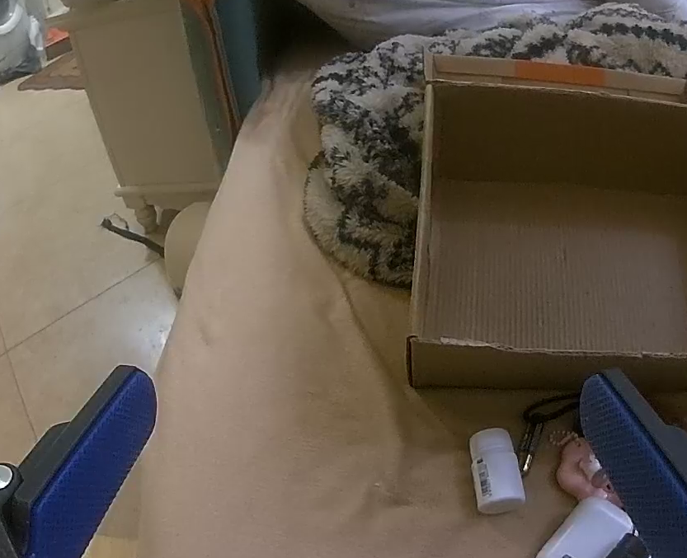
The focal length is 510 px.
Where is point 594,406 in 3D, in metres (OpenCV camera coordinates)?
(0.056, 0.031, 0.104)

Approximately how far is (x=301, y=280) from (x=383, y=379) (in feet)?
0.365

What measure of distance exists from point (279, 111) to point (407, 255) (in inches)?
12.55

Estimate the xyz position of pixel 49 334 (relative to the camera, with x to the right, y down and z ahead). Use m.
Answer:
(-0.651, 0.138, 0.991)

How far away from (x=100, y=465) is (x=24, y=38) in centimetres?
314.3

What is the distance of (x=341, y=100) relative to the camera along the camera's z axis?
1.448ft

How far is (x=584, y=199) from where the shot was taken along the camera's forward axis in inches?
15.18

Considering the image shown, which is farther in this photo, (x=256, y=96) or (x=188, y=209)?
(x=188, y=209)

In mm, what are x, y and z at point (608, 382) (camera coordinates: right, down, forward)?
(58, 24, 100)

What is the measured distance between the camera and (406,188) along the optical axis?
389 mm

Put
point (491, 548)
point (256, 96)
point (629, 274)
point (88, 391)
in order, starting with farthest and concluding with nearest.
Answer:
point (88, 391), point (256, 96), point (629, 274), point (491, 548)

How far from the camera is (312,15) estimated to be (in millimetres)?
725

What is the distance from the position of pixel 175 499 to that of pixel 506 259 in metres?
0.288

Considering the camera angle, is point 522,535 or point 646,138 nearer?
point 522,535

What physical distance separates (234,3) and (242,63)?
81mm

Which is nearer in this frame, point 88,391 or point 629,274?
point 629,274

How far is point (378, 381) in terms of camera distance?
13.09 inches

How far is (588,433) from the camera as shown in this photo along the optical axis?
10.6cm

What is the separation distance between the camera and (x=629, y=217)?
37.3 centimetres

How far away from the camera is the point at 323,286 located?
39.5 cm

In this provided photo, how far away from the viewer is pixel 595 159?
35.7 centimetres

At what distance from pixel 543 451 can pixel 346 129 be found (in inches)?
11.86

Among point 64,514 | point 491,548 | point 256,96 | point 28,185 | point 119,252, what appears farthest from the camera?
point 28,185
